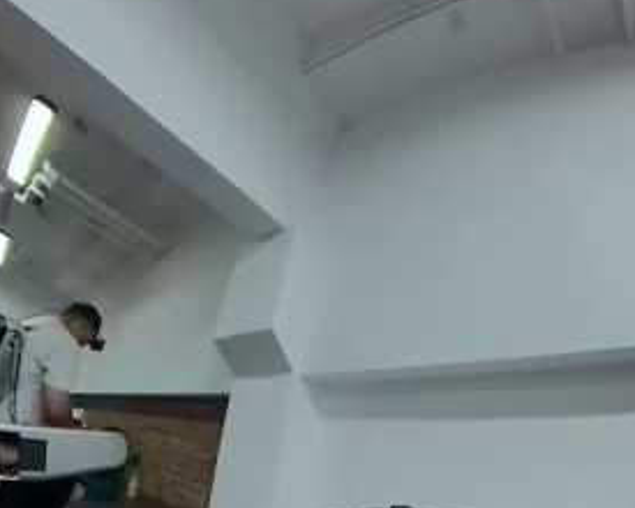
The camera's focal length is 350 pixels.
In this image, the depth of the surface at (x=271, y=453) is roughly 1.2 metres.
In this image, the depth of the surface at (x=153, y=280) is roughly 3.1 metres.
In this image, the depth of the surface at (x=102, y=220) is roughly 3.3 metres.
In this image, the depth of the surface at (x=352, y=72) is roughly 2.0 metres.
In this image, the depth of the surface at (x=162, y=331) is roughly 2.5 metres.
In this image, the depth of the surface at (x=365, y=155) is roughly 1.9 metres.
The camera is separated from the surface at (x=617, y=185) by 0.9 metres.
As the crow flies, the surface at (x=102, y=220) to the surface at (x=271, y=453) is 3.1 metres.
